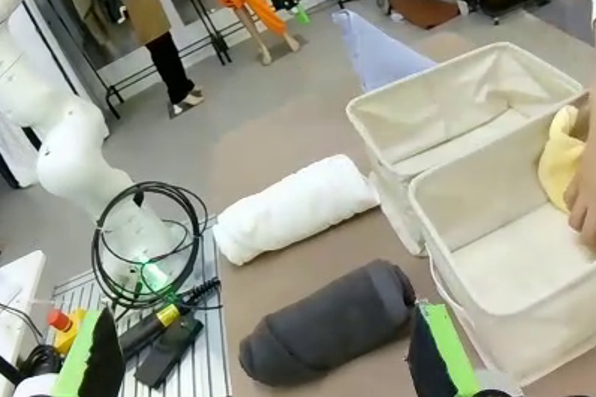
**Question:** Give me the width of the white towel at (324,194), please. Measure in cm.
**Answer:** 8.7 centimetres, roughly.

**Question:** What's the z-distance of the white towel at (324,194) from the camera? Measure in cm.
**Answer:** Roughly 76.5 centimetres from the viewpoint.

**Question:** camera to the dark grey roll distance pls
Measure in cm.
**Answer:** Looks like 57.0 centimetres.

